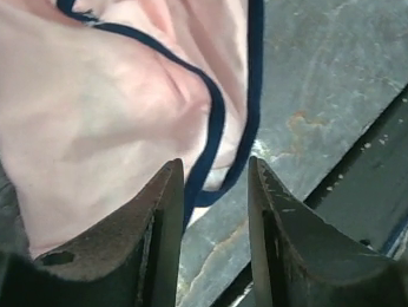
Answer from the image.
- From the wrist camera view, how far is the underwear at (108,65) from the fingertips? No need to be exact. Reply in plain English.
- Distance from the fingertips to the underwear at (108,65): 0.07 m.
